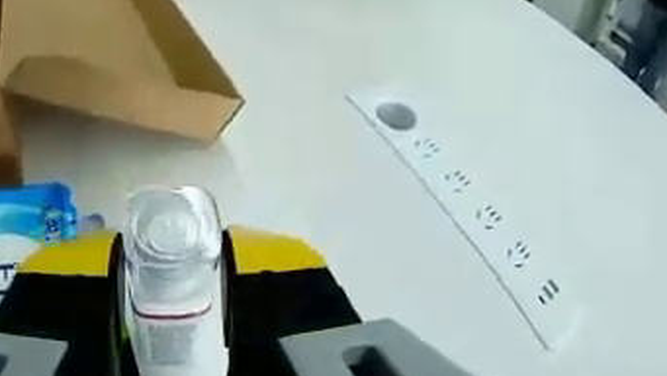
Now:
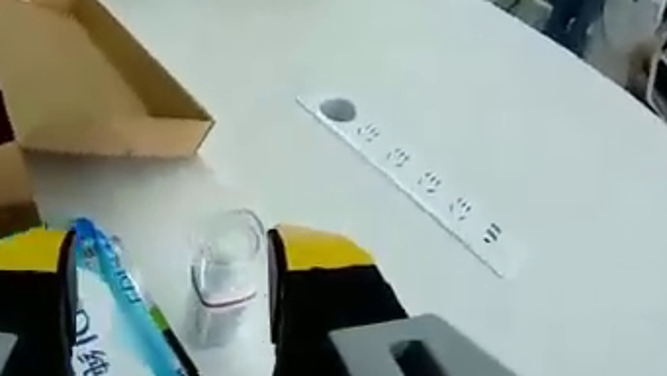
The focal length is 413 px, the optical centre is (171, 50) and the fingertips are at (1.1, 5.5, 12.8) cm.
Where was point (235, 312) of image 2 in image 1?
[186, 328]
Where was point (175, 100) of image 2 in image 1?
[205, 74]
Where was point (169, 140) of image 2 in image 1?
[188, 114]
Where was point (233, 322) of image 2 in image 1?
[186, 339]
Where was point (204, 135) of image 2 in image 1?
[230, 116]
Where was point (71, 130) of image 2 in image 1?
[67, 79]
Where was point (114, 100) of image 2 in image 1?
[138, 65]
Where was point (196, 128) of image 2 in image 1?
[222, 106]
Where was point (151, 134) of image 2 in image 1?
[169, 104]
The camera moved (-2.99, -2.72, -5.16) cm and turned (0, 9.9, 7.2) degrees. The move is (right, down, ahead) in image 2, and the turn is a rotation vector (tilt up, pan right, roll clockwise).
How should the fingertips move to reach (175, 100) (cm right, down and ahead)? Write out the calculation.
Match in image 1: (205, 74)
Lens distortion: small
Without the rotation = (205, 74) rotated by (0, -9.9, -7.2) degrees = (136, 74)
Parallax in x = 136 − 175 = -39 px
Pixels from centre = 136 − 171 = -35 px
Depth = (focal length × move right − pixels from centre × move ahead) ÷ parallax = (413 × (-2.99) − (-35) × (-5.16)) ÷ (-39) = (-1234.87 − 180.6) ÷ (-39) = -1415.47 ÷ (-39) = 36.3 cm
Right of the camera = (x − centre x) × depth ÷ focal length = (175 − 171) × 36.3 ÷ 413 = 0.4 cm
Down from the camera = (y − centre y) × depth ÷ focal length = (100 − 50) × 36.3 ÷ 413 = 4.4 cm
From the fingertips = (right, down, depth) − fingertips = (0.4, 4.4, 36.3) − (1.1, 5.5, 12.8) = (-0.7, -1.1, 23.5) cm
Would closing now pinch that exact spot? no
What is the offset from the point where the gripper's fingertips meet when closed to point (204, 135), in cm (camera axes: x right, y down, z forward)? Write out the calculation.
Match in image 1: (230, 116)
Lens distortion: small
Without the rotation = (230, 116) rotated by (0, -9.9, -7.2) degrees = (166, 112)
Parallax in x = 166 − 204 = -38 px
Pixels from centre = 166 − 171 = -5 px
Depth = (focal length × move right − pixels from centre × move ahead) ÷ parallax = (413 × (-2.99) − (-5) × (-5.16)) ÷ (-38) = (-1234.87 − 25.8) ÷ (-38) = -1260.67 ÷ (-38) = 33.2 cm
Right of the camera = (x − centre x) × depth ÷ focal length = (204 − 171) × 33.2 ÷ 413 = 2.7 cm
Down from the camera = (y − centre y) × depth ÷ focal length = (135 − 50) × 33.2 ÷ 413 = 6.8 cm
From the fingertips = (right, down, depth) − fingertips = (2.7, 6.8, 33.2) − (1.1, 5.5, 12.8) = (1.6, 1.3, 20.4) cm
Would closing now pinch that exact spot? no
